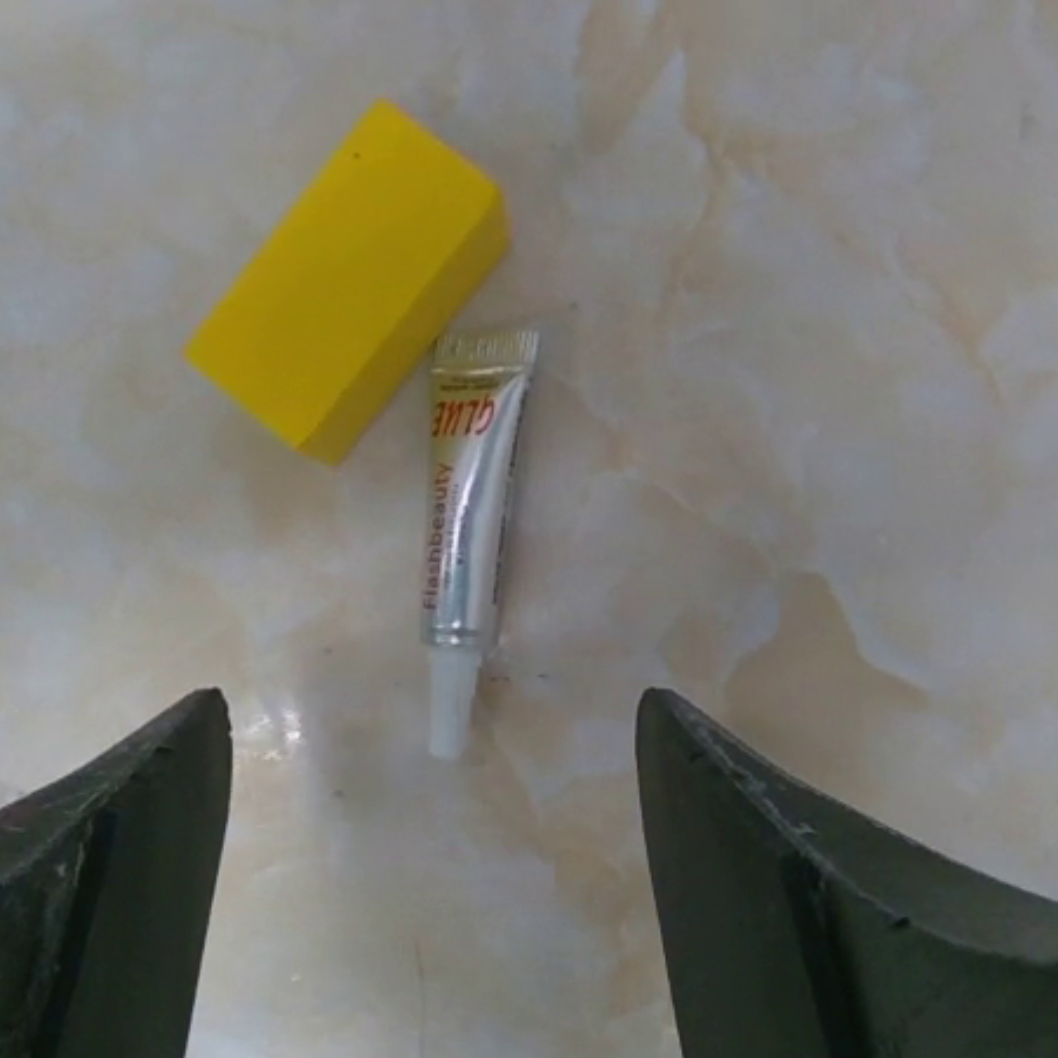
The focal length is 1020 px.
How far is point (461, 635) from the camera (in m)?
0.166
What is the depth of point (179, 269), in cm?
18.1
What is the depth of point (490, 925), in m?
0.173
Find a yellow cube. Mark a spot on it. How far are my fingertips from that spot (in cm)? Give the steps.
Where the fingertips would meet: pixel (434, 711), depth: about 14.9 cm
Yellow cube: pixel (382, 252), depth: about 15.2 cm
Ahead = object depth - fingertip depth = 15.2 - 14.9 = 0.3 cm
Right of the fingertips: about -0.8 cm
Down from the fingertips: about -6.8 cm
Total distance = sqrt(ahead^2 + right^2 + down^2) = sqrt(0.3^2 + (-0.8)^2 + (-6.8)^2) = 6.9 cm
